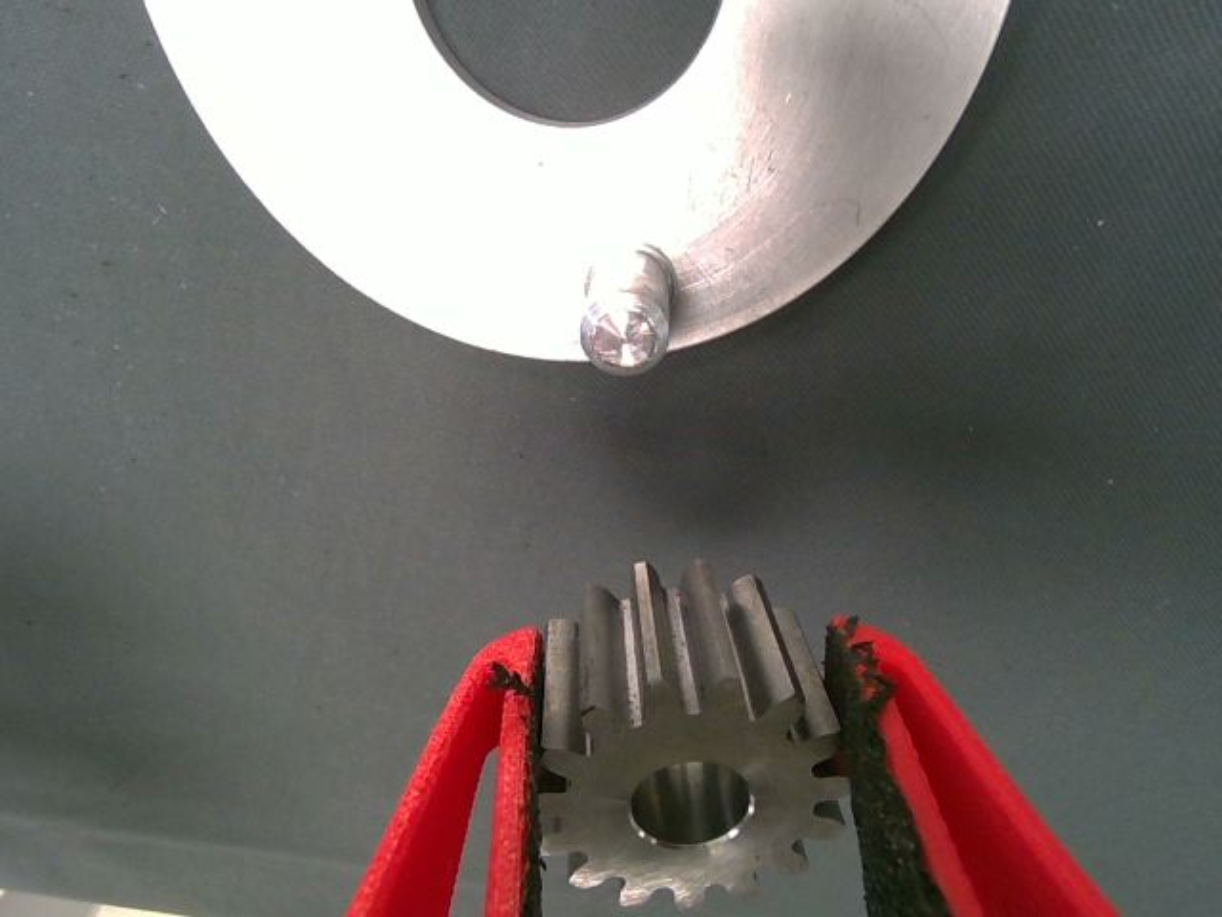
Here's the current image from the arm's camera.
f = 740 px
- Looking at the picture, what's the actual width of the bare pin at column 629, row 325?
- 14 millimeters
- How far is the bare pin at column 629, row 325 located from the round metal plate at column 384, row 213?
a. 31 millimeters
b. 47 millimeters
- b.
